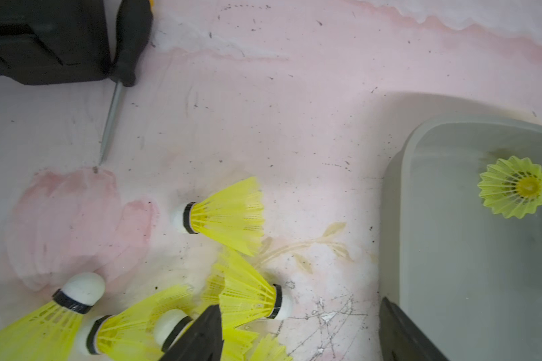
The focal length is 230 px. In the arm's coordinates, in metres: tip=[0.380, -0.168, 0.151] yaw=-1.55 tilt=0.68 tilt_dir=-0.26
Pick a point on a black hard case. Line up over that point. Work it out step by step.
Black hard case: pixel (44, 36)
Spot straight below the gripper: (272, 269)
Gap right in the picture: about -0.169 m
Gap up in the picture: about 0.161 m
Picture right, in the arm's axes = (cos(yaw), sin(yaw)) = (cos(-1.55), sin(-1.55)) = (0.021, -1.000)
Picture up, in the arm's axes = (-sin(yaw), cos(yaw)) = (1.000, 0.021)
Move = gap right * picture right + gap up * picture up = -0.169 * (0.021, -1.000) + 0.161 * (1.000, 0.021) = (0.157, 0.172) m
Target = tip + move = (0.380, -0.168) + (0.157, 0.172) = (0.537, 0.004) m
Distance to move = sqrt(0.157^2 + 0.172^2) = 0.233 m
Lined up before the move (within 0.02 m)? 0.233 >= 0.02, so no
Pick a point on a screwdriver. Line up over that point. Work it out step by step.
Screwdriver: pixel (123, 47)
Spot straight below the gripper: (272, 269)
Gap right in the picture: about -0.140 m
Gap up in the picture: about 0.187 m
Picture right, in the arm's axes = (cos(yaw), sin(yaw)) = (cos(-1.55), sin(-1.55)) = (0.021, -1.000)
Picture up, in the arm's axes = (-sin(yaw), cos(yaw)) = (1.000, 0.021)
Move = gap right * picture right + gap up * picture up = -0.140 * (0.021, -1.000) + 0.187 * (1.000, 0.021) = (0.184, 0.144) m
Target = tip + move = (0.380, -0.168) + (0.184, 0.144) = (0.564, -0.024) m
Distance to move = sqrt(0.184^2 + 0.144^2) = 0.234 m
Lined up before the move (within 0.02 m)? 0.234 >= 0.02, so no
